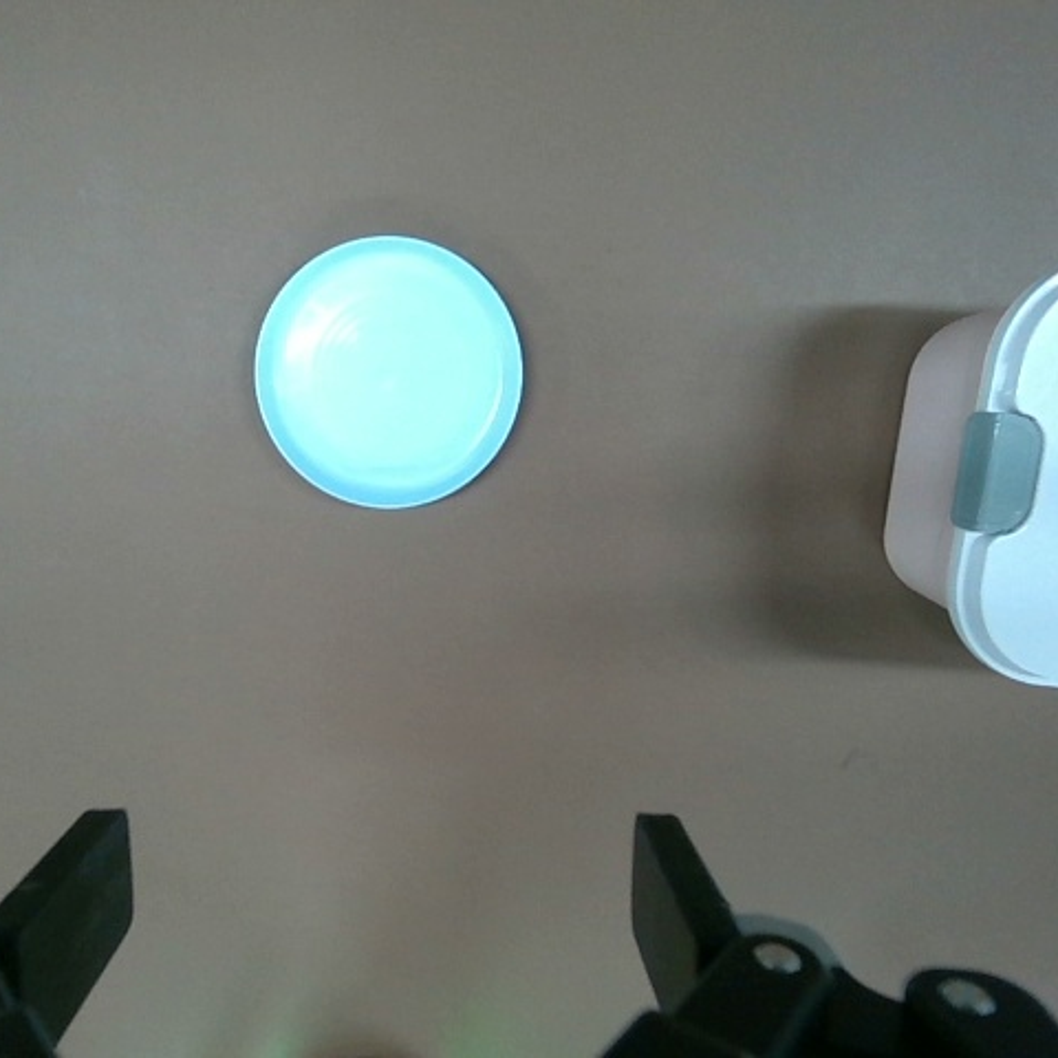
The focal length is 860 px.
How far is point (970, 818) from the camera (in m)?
0.661
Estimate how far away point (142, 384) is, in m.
0.617
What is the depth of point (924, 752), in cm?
65.2
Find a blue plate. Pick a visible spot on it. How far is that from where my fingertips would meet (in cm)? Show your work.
Where the fingertips would meet: pixel (380, 861), depth: about 16.4 cm
Blue plate: pixel (391, 342), depth: about 59.8 cm
Ahead = object depth - fingertip depth = 59.8 - 16.4 = 43.4 cm
Right of the fingertips: about -2.0 cm
Down from the fingertips: about -19.9 cm
Distance = sqrt(ahead^2 + right^2 + down^2) = sqrt(43.4^2 + (-2.0)^2 + (-19.9)^2) = 47.8 cm
